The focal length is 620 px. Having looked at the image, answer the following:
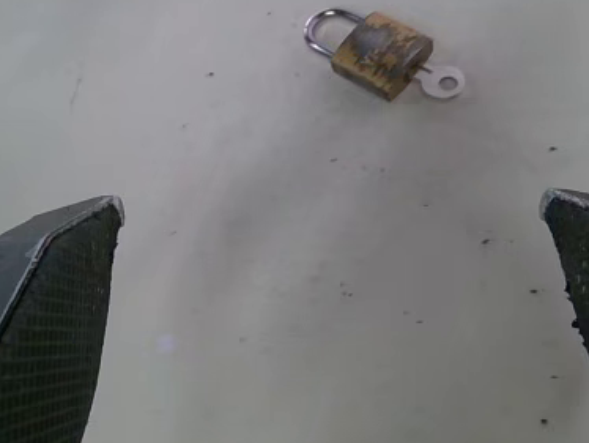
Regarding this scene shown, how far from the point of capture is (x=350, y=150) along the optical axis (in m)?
0.167

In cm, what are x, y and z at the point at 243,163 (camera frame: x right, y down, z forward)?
(-1.4, -1.7, 17.4)

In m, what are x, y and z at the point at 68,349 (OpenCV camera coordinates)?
(-0.027, 0.015, 0.076)

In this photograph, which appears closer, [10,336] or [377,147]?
[10,336]

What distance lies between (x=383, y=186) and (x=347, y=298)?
3.1 cm

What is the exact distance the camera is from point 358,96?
174mm

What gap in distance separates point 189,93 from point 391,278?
3.44 inches

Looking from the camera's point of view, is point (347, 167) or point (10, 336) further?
point (347, 167)

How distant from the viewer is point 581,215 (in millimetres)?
91

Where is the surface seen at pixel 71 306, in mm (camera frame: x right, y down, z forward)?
(-28, 11, 78)

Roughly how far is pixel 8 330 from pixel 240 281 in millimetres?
97

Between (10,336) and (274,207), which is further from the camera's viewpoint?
(274,207)

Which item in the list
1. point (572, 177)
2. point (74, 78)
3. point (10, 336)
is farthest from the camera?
point (74, 78)

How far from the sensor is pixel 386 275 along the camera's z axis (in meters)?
0.148

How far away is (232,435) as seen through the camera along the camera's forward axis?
0.454ft

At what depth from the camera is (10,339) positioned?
2.48 inches

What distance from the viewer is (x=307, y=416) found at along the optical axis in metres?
0.136

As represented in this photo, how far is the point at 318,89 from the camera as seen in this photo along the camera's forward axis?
17.8cm

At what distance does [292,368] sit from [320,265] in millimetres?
26

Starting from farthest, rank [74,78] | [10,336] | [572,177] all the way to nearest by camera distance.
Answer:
[74,78] → [572,177] → [10,336]

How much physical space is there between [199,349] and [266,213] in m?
0.039

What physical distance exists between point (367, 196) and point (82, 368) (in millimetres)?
95

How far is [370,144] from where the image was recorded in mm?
167
